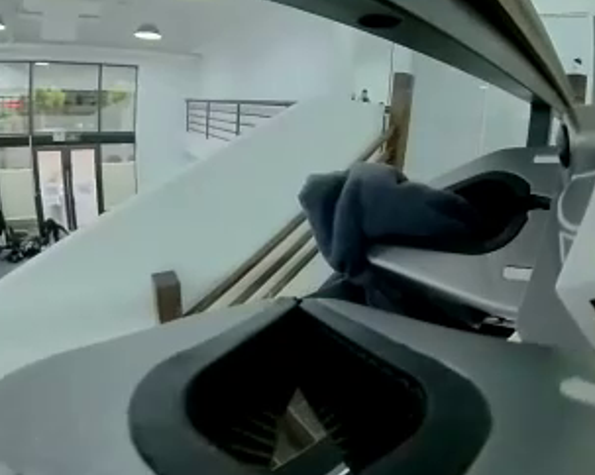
depth of the spot at pixel [328, 32] - 9.8 ft
farther from camera (the spot at pixel [89, 85] vs the spot at pixel [207, 236]) - the spot at pixel [89, 85]
the spot at pixel [57, 73] observed depth - 16.2 ft
